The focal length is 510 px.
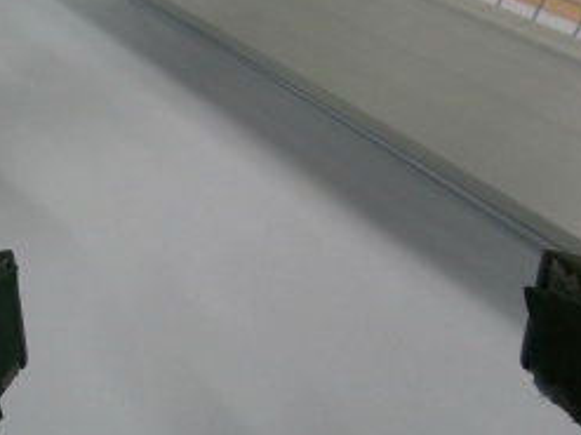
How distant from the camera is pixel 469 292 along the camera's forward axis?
0.737ft

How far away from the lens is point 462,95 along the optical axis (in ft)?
0.953

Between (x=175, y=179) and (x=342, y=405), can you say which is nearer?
(x=342, y=405)

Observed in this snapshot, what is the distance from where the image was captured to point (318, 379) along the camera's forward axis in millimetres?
193

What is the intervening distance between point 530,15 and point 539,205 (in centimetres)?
20.4

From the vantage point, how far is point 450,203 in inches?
10.15

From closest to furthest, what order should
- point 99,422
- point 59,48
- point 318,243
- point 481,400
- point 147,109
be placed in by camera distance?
1. point 99,422
2. point 481,400
3. point 318,243
4. point 147,109
5. point 59,48

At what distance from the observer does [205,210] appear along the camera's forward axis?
0.794 ft

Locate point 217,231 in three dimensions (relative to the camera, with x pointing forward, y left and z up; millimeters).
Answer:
(234, 34, -7)

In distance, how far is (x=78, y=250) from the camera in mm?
220

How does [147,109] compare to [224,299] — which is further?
[147,109]

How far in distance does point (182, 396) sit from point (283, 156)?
0.136 metres

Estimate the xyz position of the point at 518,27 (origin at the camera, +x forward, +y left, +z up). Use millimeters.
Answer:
(341, -140, 118)

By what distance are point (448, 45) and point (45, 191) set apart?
0.245m

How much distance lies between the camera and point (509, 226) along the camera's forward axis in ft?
0.813

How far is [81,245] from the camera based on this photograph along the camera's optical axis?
0.729 feet

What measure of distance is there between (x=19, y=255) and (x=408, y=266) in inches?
6.78

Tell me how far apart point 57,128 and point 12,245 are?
0.082 m

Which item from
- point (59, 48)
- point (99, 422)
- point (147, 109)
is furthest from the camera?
point (59, 48)

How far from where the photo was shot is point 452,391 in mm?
195

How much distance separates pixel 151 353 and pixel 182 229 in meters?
0.063

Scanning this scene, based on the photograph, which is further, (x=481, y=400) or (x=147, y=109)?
(x=147, y=109)

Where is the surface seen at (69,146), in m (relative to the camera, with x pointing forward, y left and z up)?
(0.263, 0.119, 0.038)
